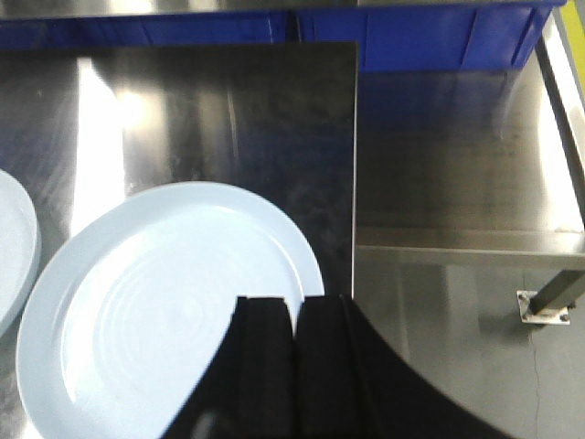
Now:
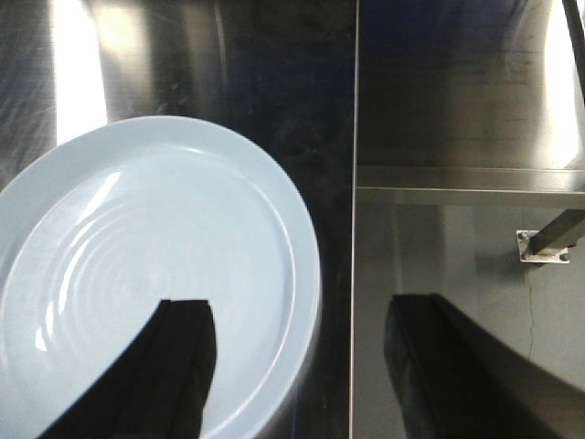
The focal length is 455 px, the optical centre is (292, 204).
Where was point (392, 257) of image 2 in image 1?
[398, 316]
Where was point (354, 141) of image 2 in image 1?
[352, 203]
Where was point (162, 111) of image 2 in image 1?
[196, 178]
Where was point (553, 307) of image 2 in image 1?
[557, 369]
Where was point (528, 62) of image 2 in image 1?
[517, 136]
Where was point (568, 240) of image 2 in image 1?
[565, 300]
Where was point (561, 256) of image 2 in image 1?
[562, 317]
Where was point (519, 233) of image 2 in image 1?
[519, 294]
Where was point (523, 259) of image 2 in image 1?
[524, 319]
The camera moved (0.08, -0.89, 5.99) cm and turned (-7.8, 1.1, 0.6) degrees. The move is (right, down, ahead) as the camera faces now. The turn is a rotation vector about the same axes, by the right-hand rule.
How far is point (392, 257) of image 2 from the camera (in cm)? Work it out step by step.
In image 1: (398, 316)
Lens distortion: small
Without the rotation = (398, 316) rotated by (7.8, -1.1, -0.6) degrees = (387, 251)
Shift in y = 251 - 257 = -6 px, too small to triangulate
Estimated depth: about 104.3 cm
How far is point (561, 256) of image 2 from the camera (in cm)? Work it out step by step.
In image 1: (562, 317)
Lens distortion: small
Without the rotation = (562, 317) rotated by (7.8, -1.1, -0.6) degrees = (545, 249)
Shift in x = 545 - 561 = -16 px
Pixels from centre = 545 - 292 = 253 px
Depth = (focal length * move right - pixels from centre * move ahead) / shift = (455 * 0.08 - 253 * 5.99) / (-16) = (36.4 - 1515.47) / (-16) = -1479.07 / (-16) = 92.4 cm
